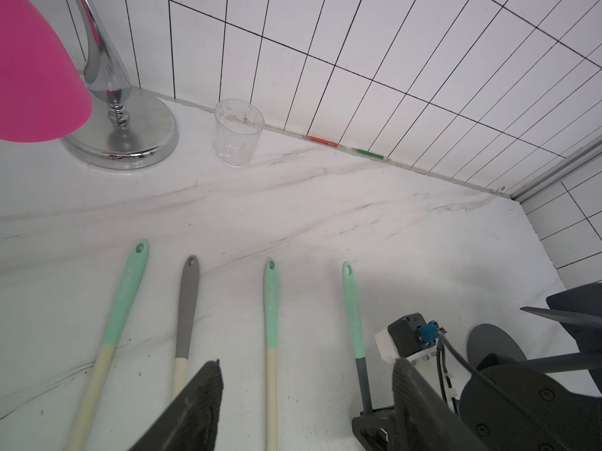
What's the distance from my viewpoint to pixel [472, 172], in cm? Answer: It's 68.8 cm away.
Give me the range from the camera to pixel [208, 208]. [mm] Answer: Maybe 368 mm.
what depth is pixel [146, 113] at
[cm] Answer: Estimated at 38.5 cm.
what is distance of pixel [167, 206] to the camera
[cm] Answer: That's 34.8 cm.
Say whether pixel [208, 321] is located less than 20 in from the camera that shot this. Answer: yes
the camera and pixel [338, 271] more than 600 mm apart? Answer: no
